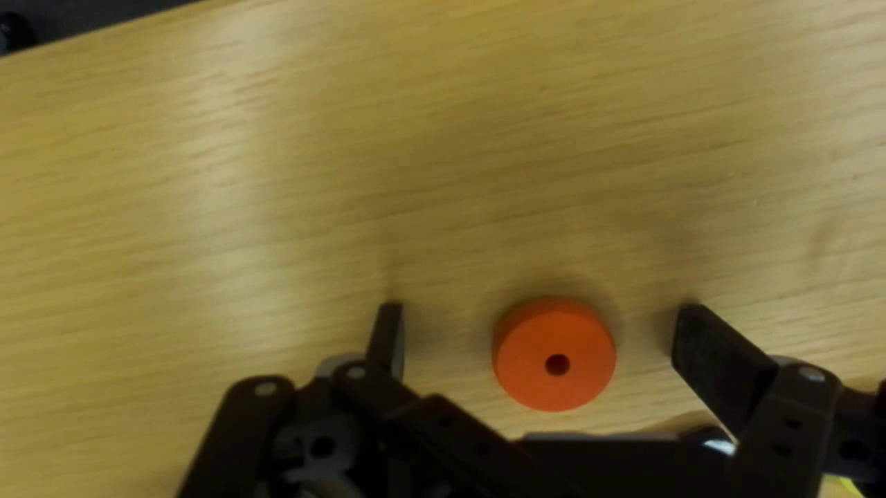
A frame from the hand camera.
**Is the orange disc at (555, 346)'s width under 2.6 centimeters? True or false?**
false

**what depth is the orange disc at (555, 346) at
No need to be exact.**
around 15 centimeters

